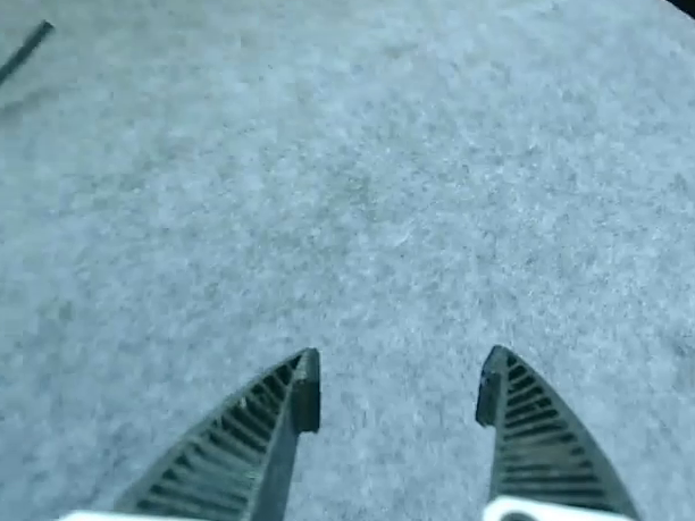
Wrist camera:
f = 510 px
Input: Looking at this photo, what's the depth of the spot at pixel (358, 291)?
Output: 20.2 centimetres
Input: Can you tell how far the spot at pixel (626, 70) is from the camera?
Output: 28.8 centimetres
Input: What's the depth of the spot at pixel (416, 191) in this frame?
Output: 22.8 centimetres
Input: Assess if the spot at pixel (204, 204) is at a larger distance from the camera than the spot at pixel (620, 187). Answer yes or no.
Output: no
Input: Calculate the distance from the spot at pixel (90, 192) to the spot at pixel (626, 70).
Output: 28.4 centimetres
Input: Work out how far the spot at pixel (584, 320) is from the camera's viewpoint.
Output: 21.0 centimetres
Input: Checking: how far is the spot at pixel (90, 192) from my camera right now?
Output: 20.5 centimetres
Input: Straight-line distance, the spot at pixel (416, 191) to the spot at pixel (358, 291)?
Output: 5.7 centimetres
